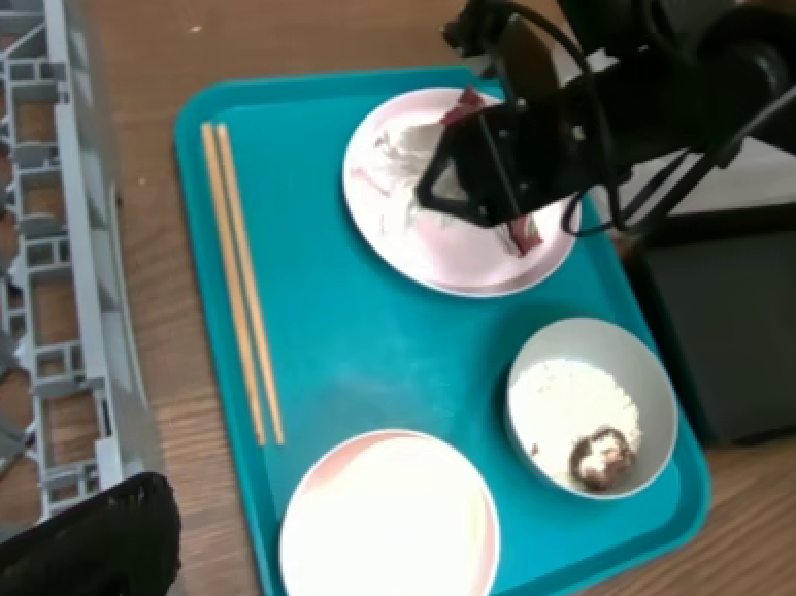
the dish rack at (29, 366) separation from fingertips (inches): 15
fingertips to the teal tray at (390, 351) (inches): 15
